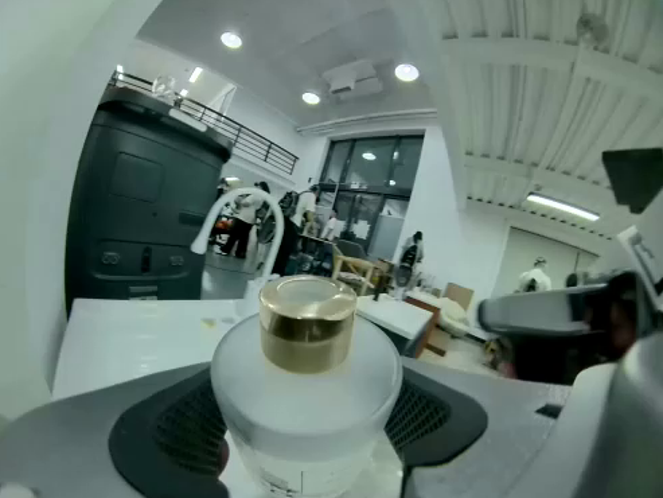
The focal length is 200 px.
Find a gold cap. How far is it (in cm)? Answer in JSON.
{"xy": [308, 322], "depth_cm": 6.4}
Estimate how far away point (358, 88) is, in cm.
414.6
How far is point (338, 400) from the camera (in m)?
0.067
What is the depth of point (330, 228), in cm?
580.7
